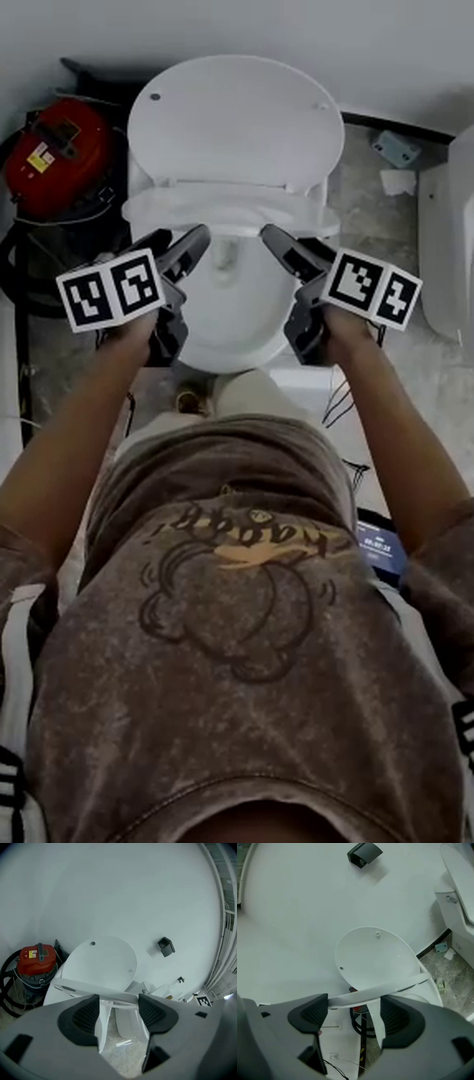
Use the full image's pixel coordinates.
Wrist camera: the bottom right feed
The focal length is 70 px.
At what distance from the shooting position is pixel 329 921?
1.681 ft

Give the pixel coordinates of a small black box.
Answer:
(364,852)

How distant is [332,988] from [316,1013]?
0.883 m

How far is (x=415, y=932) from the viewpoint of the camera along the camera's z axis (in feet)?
1.696

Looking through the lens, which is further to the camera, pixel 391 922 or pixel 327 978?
pixel 327 978

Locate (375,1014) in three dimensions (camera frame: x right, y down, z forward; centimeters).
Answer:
(12.7, 32.9, 39.7)

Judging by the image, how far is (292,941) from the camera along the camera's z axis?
630 mm

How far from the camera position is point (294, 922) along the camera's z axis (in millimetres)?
498

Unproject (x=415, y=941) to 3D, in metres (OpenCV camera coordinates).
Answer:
(0.581, -0.190, 0.572)

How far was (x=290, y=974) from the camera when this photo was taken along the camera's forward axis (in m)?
0.591

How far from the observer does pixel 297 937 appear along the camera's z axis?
0.605 m

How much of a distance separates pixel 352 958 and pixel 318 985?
2.106 feet

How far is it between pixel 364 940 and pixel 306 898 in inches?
22.66

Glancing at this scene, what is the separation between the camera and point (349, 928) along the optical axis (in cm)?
54.7

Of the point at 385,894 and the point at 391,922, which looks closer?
the point at 385,894

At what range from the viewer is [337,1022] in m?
0.640

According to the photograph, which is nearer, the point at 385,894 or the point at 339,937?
the point at 385,894

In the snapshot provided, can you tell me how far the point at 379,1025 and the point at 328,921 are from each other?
2.603 feet

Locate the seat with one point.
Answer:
[391,986]
